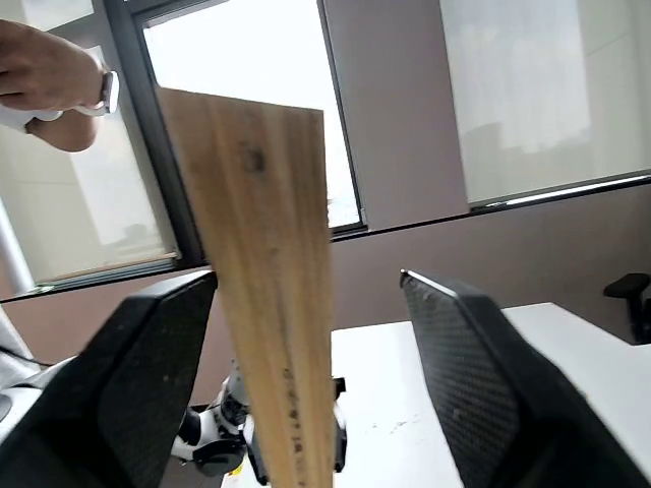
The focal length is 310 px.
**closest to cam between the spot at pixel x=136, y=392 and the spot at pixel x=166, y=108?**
The spot at pixel x=136, y=392

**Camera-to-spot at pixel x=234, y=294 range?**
4.2 inches

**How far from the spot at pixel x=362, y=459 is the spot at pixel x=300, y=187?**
21.4 inches

